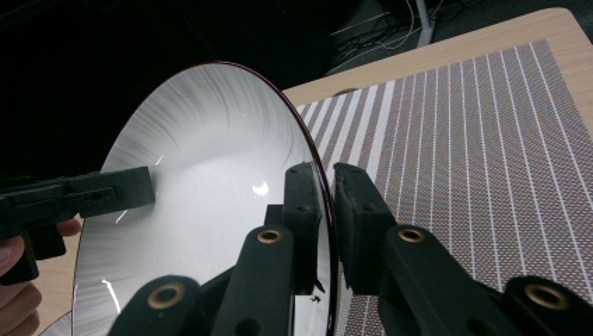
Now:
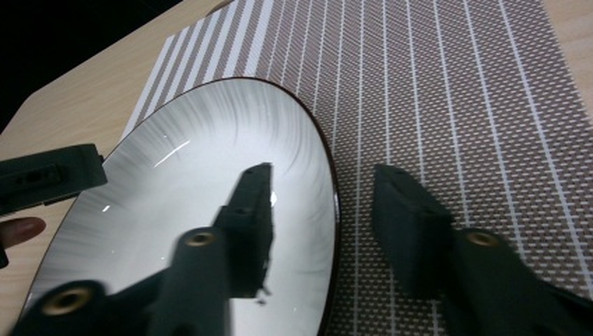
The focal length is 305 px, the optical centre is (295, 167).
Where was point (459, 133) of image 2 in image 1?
[534, 186]
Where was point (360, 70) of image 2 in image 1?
[465, 146]
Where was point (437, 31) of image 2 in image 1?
[517, 130]
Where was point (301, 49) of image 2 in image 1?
[419, 129]
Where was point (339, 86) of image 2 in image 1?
[450, 153]
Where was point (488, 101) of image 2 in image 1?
[553, 171]
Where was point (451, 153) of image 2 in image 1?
[530, 195]
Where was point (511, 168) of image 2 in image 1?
[567, 205]
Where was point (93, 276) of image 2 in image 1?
hidden
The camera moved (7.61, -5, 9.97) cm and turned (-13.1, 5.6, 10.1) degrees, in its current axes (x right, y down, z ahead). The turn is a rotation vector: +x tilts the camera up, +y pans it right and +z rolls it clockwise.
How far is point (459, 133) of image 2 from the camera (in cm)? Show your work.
Match in image 1: (534, 186)
Lens distortion: small
With the camera's turn undone = (534, 186) rotated by (13.1, -5.6, -10.1) degrees = (488, 79)
Parallax in y = 79 - 133 = -54 px
Pixels from centre = 79 - 167 = -88 px
Depth = (focal length * move down - pixels from centre * move ahead) / parallax = (305 * (-5) - (-88) * 9.97) / (-54) = (-1525 - (-877.36)) / (-54) = -647.64 / (-54) = 12.0 cm
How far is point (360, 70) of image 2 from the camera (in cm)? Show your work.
Match in image 1: (465, 146)
Lens distortion: small
With the camera's turn undone = (465, 146) rotated by (13.1, -5.6, -10.1) degrees = (423, 49)
Parallax in x = 423 - 360 = 63 px
Pixels from centre = 423 - 295 = 128 px
Depth = (focal length * move right - pixels from centre * move ahead) / parallax = (305 * 7.61 - 128 * 9.97) / 63 = (2321.05 - 1276.16) / 63 = 1044.89 / 63 = 16.6 cm
